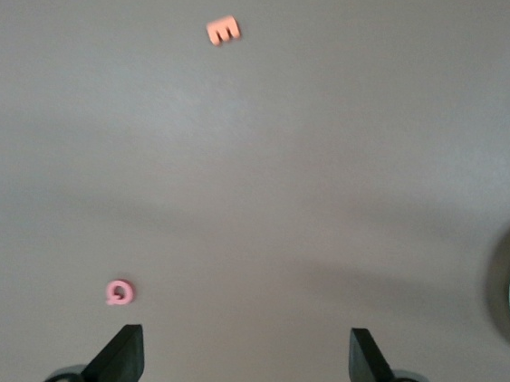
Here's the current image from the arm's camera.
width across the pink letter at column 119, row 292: 4 cm
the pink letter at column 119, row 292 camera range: 45 cm
